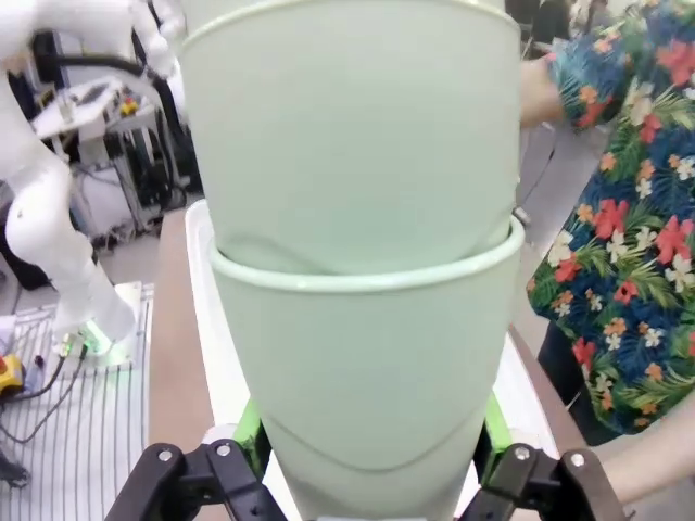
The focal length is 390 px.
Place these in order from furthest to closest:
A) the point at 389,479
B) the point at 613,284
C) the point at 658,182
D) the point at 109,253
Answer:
the point at 109,253
the point at 613,284
the point at 658,182
the point at 389,479

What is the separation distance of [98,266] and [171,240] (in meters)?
0.171

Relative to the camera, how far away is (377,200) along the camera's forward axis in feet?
0.206

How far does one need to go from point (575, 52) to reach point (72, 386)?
107.8 cm

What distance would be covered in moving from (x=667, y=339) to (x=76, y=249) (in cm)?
96.6

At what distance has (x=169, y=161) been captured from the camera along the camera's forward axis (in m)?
2.079

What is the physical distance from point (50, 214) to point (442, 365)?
66.5 centimetres

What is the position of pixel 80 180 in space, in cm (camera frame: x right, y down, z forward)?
(-155.9, -52.5, 187.4)

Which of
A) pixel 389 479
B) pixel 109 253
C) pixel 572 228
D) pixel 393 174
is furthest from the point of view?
pixel 109 253

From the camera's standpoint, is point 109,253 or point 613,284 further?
point 109,253

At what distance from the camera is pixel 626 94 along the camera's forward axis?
0.401 metres

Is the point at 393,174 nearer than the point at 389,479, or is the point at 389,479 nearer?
the point at 393,174

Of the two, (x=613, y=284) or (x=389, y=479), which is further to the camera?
(x=613, y=284)

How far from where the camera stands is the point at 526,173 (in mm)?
2805

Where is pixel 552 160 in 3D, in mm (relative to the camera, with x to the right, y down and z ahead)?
(1790, -970, 3025)

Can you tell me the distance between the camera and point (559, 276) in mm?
618

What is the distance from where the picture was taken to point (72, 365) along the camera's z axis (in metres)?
0.688

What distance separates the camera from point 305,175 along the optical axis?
62mm

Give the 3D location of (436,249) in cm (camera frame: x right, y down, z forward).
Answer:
(1.5, -0.4, 6.8)

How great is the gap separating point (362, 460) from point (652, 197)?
1.756 ft

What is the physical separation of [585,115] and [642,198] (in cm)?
13.8

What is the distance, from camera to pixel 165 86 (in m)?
0.583

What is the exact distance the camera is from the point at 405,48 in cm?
5.2
